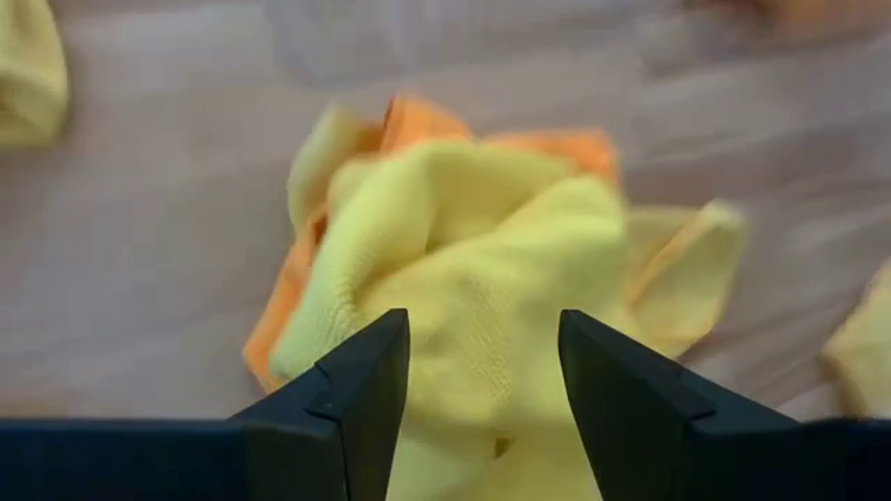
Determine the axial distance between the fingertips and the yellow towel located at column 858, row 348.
Approximately 16.3 cm.

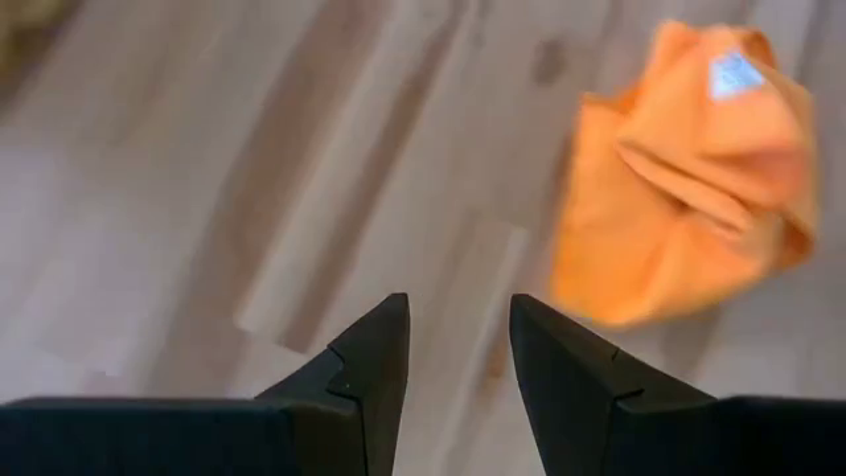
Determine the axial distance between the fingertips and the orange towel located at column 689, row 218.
Approximately 11.6 cm.

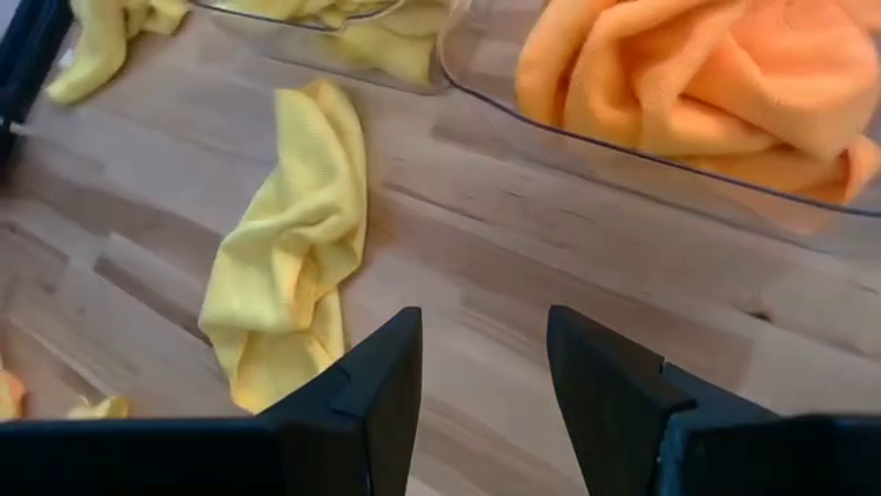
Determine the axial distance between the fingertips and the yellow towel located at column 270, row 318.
Approximately 18.7 cm.

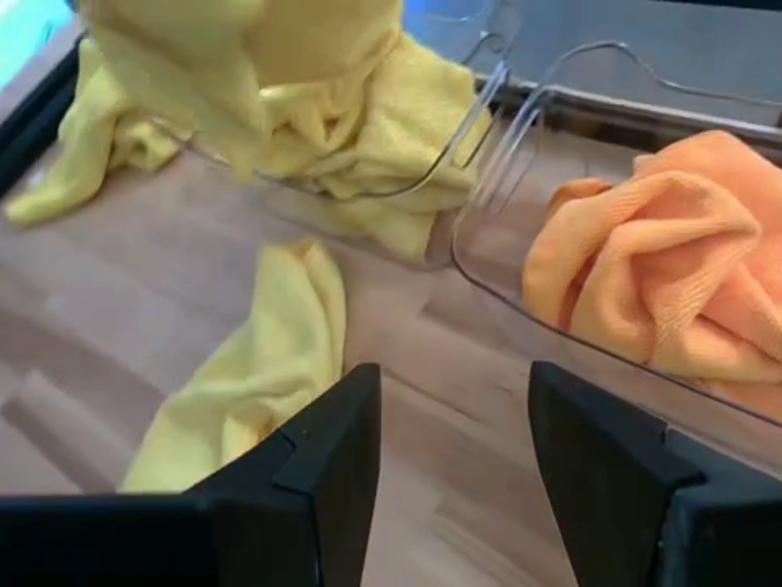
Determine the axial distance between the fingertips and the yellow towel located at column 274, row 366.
Approximately 21.1 cm.

